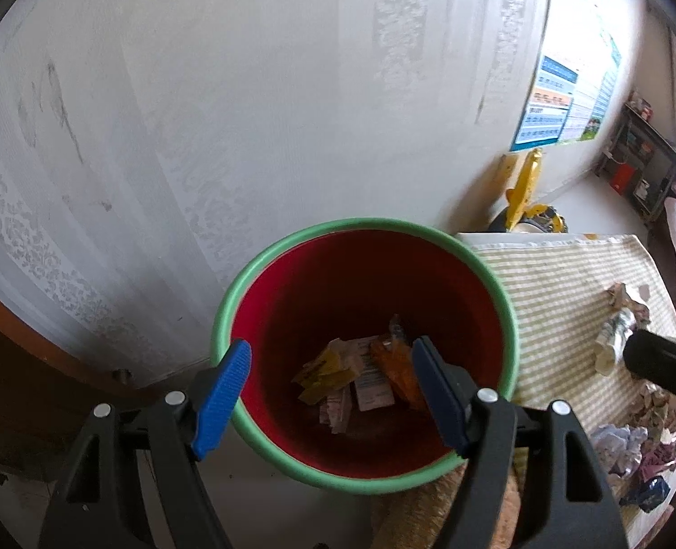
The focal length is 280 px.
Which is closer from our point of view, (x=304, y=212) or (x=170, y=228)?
(x=170, y=228)

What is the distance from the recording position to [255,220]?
1.197 feet

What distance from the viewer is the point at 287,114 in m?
0.268

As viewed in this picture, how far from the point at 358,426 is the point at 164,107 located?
1.467ft

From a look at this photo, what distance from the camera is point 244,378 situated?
0.349ft

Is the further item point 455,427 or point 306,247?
point 306,247

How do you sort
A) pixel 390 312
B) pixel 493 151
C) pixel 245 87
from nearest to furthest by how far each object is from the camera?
pixel 245 87 < pixel 390 312 < pixel 493 151

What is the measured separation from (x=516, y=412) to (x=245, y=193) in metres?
0.341

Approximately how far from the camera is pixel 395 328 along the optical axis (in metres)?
0.359

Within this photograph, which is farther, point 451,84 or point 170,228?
point 451,84

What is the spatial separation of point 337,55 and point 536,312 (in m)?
0.352

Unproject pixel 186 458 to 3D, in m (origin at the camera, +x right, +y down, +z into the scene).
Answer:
(-0.037, 0.045, 0.049)

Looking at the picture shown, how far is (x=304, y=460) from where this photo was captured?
0.160m

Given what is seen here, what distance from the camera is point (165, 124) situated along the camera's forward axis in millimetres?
203

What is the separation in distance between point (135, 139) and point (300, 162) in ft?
0.666

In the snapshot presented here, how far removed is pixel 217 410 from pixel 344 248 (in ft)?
0.742

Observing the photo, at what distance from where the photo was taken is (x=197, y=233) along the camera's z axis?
0.327 metres

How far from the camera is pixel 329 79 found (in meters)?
0.255

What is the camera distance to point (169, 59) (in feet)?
0.510

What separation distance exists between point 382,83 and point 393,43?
0.192ft

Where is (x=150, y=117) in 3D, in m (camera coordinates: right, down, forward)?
(-0.179, -0.151, 0.188)

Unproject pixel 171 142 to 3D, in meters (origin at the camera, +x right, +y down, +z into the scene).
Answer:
(-0.170, -0.134, 0.222)

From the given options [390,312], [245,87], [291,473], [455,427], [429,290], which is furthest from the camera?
[390,312]
